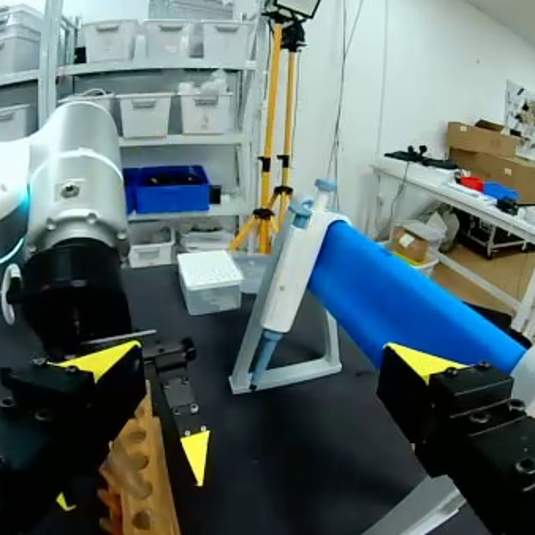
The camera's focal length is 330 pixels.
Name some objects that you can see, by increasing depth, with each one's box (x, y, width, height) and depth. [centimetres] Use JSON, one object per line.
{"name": "blue roll", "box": [309, 222, 217, 150], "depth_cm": 21.6}
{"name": "white storage bin", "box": [177, 250, 67, 65], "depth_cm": 57.7}
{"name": "white storage bin", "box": [78, 21, 60, 41], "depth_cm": 140.5}
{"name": "white storage bin", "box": [142, 21, 51, 39], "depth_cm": 152.6}
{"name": "white storage bin", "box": [116, 93, 57, 45], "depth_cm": 154.2}
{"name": "white storage bin", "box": [201, 21, 51, 45], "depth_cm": 160.6}
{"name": "blue plastic bin", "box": [483, 180, 36, 21], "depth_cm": 164.6}
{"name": "white storage bin", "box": [179, 92, 54, 43], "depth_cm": 165.7}
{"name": "blue plastic bin", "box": [135, 165, 76, 49], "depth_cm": 170.7}
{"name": "white storage bin", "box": [128, 223, 46, 45], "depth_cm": 186.6}
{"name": "cardboard box", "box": [389, 226, 40, 38], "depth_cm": 209.0}
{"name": "cardboard box", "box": [446, 120, 73, 37], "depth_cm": 260.9}

